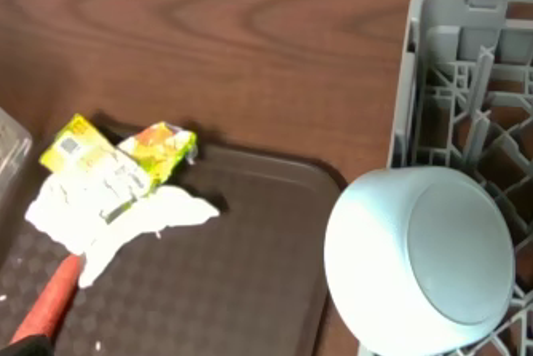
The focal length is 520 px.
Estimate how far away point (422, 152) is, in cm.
43.2
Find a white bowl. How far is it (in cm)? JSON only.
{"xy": [418, 246], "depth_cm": 26.9}
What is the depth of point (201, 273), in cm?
42.6
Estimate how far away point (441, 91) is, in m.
0.450
